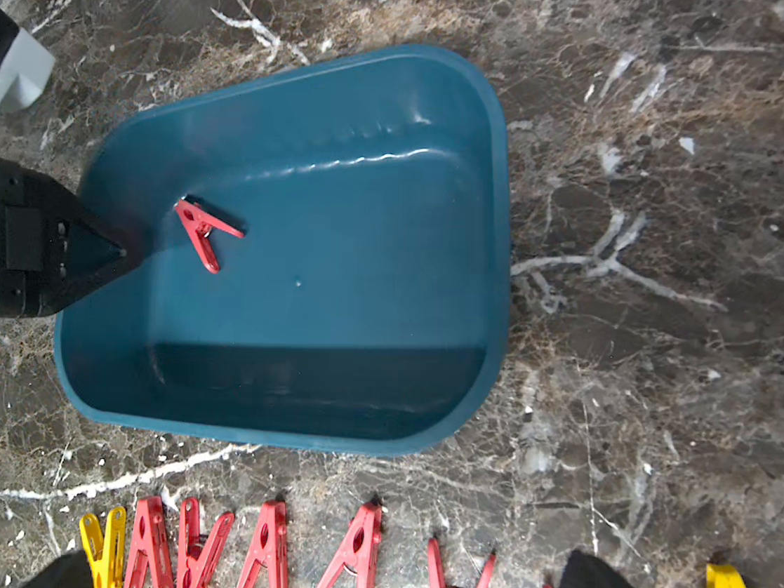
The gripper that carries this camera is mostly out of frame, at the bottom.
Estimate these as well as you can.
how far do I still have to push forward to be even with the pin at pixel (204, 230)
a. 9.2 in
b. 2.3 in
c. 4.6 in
a
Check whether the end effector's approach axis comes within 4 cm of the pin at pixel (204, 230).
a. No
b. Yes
a
